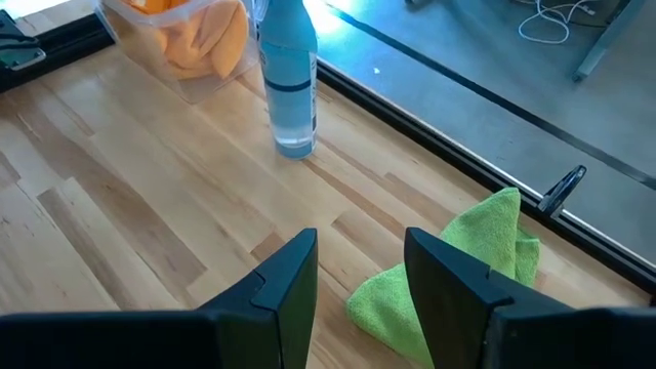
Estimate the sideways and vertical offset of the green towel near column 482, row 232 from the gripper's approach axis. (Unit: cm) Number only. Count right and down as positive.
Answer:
[15.6, 12.5]
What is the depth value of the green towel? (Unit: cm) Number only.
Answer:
37.5
